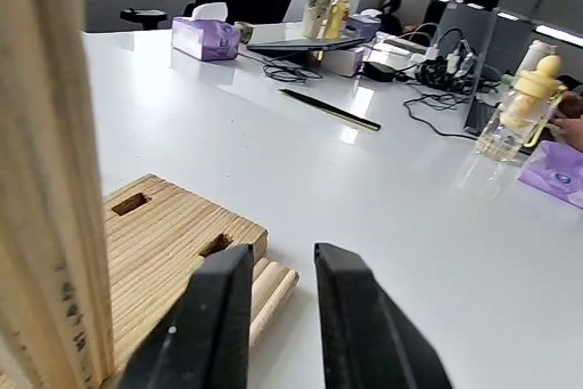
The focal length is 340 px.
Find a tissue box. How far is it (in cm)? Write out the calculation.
Position in the image: (205, 39)
Endpoints: (172, 37), (239, 42)
Span in pixels = √((239 − 172)² + (42 − 37)²) = 67 px
True span ≈ 14.3 cm
Distance = focal length × true span / span in pixels = 340 × 14.3 / 67 = 72.6 cm
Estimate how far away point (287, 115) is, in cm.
61.6
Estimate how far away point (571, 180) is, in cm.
58.2
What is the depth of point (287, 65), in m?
0.858
